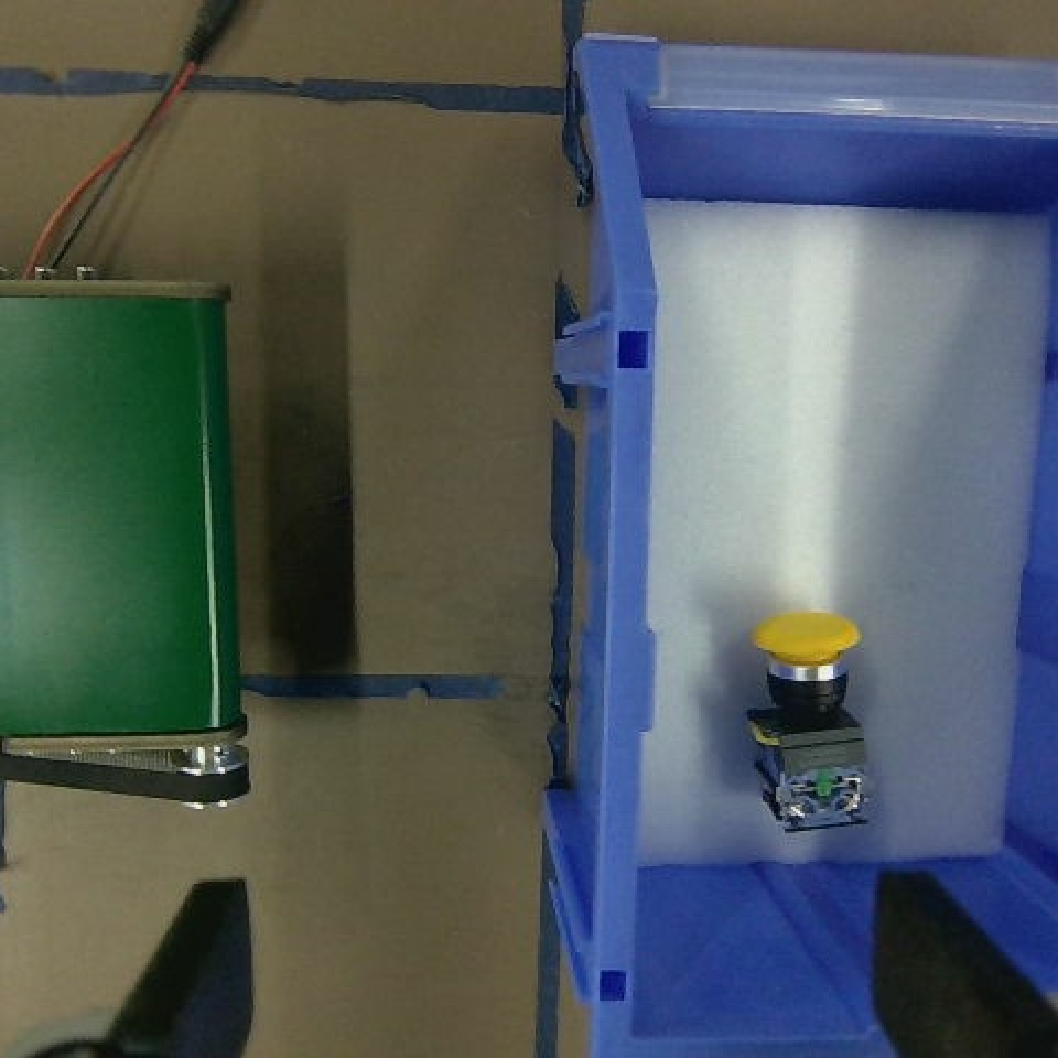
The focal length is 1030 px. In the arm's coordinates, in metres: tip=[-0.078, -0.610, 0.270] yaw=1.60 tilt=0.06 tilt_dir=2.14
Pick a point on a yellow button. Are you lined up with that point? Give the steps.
Yellow button: at (807, 638)
Where the gripper would land: (479, 613)
Gap right in the picture ≈ 0.120 m
Gap up in the picture ≈ -0.004 m
Picture right, in the arm's axes = (cos(yaw), sin(yaw)) = (cos(1.60), sin(1.60)) = (-0.029, 1.000)
Picture up, in the arm's axes = (-sin(yaw), cos(yaw)) = (-1.000, -0.029)
Move = gap right × picture right + gap up × picture up = 0.120 × (-0.029, 1.000) + (-0.004) × (-1.000, -0.029) = (0.001, 0.120) m
New position = tip + move = (-0.078, -0.610) + (0.001, 0.120) = (-0.077, -0.490) m
Distance to move = √(0.001² + 0.120²) = 0.120 m
Lined up (within 0.02 m)? 0.120 ≥ 0.02, so no
